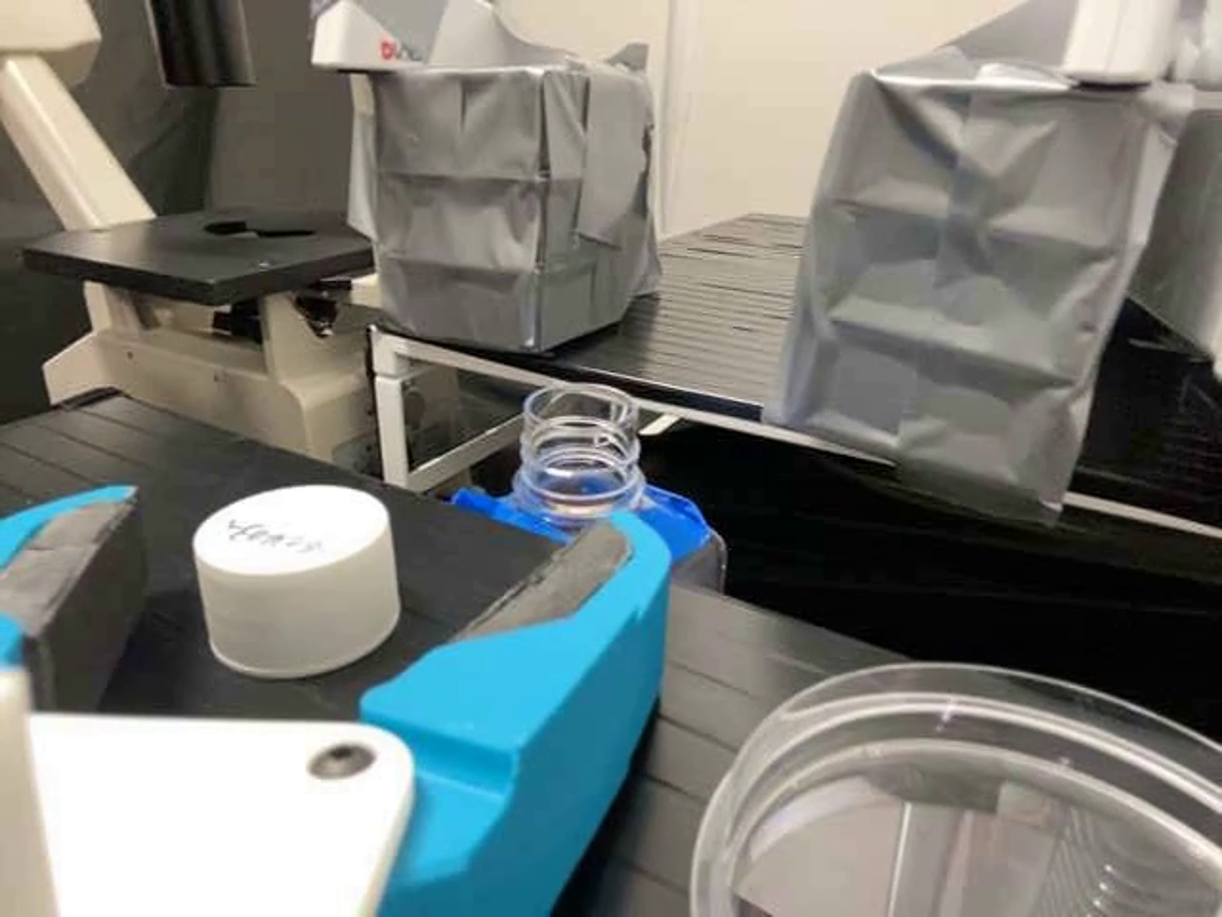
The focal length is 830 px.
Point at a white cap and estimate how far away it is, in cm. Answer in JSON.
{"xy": [294, 562], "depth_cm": 16.5}
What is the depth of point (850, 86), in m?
0.242
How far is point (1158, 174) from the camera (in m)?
0.211
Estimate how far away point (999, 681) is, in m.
0.151
